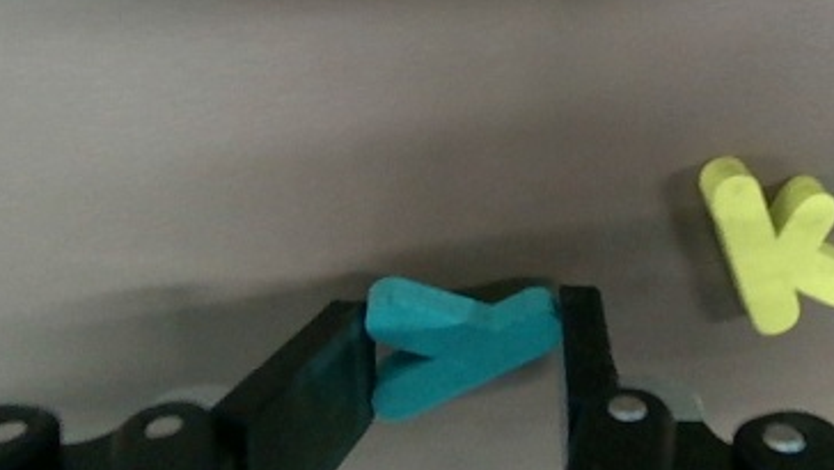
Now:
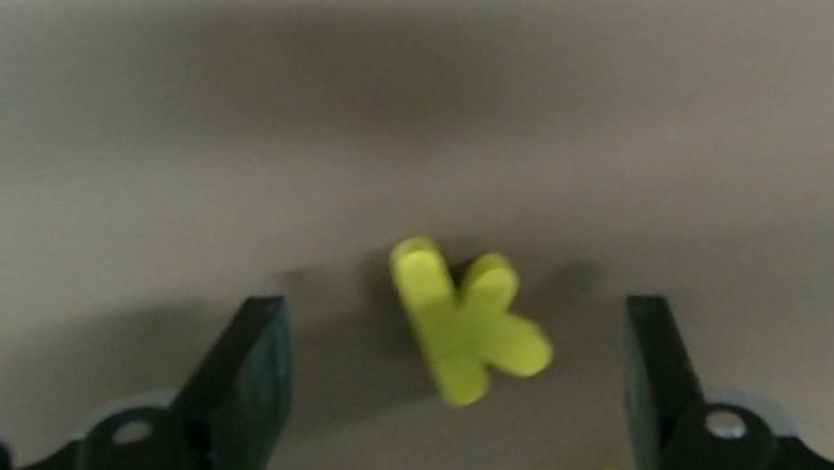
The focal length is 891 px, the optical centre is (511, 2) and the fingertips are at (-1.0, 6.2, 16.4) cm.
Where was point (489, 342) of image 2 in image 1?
[803, 272]
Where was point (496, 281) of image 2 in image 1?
[815, 209]
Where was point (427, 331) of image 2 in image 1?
[739, 257]
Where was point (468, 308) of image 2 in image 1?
[784, 236]
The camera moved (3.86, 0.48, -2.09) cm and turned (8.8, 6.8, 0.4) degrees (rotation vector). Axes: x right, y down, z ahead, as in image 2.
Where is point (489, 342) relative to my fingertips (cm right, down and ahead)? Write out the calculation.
Match in image 1: (803, 272)
Lens distortion: small
Without the rotation = (803, 272) rotated by (-8.8, -6.8, -0.4) degrees = (706, 417)
Disparity in x = 706 - 489 = 217 px
Pixels from centre = 706 - 511 = 195 px
Depth = (focal length · move right - pixels from centre · move ahead) / disparity = (891 · 3.86 - 195 · (-2.09)) / 217 = (3439.26 - (-407.55)) / 217 = 3846.81 / 217 = 17.7 cm
Right of the camera = (x - centre x) · depth / focal length = (489 - 511) · 17.7 / 891 = -0.4 cm
Down from the camera = (y - centre y) · depth / focal length = (342 - 2) · 17.7 / 891 = 6.8 cm
From the fingertips = (right, down, depth) - fingertips = (-0.4, 6.8, 17.7) - (-1.0, 6.2, 16.4) = (0.6, 0.6, 1.3) cm
Between the fingers? maybe
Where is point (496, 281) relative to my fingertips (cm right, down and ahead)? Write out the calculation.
Match in image 1: (815, 209)
Lens distortion: small
Without the rotation = (815, 209) rotated by (-8.8, -6.8, -0.4) degrees = (714, 348)
Disparity in x = 714 - 496 = 218 px
Pixels from centre = 714 - 511 = 203 px
Depth = (focal length · move right - pixels from centre · move ahead) / disparity = (891 · 3.86 - 203 · (-2.09)) / 218 = (3439.26 - (-424.27)) / 218 = 3863.53 / 218 = 17.7 cm
Right of the camera = (x - centre x) · depth / focal length = (496 - 511) · 17.7 / 891 = -0.3 cm
Down from the camera = (y - centre y) · depth / focal length = (281 - 2) · 17.7 / 891 = 5.5 cm
From the fingertips = (right, down, depth) - fingertips = (-0.3, 5.5, 17.7) - (-1.0, 6.2, 16.4) = (0.7, -0.7, 1.3) cm
Between the fingers? maybe
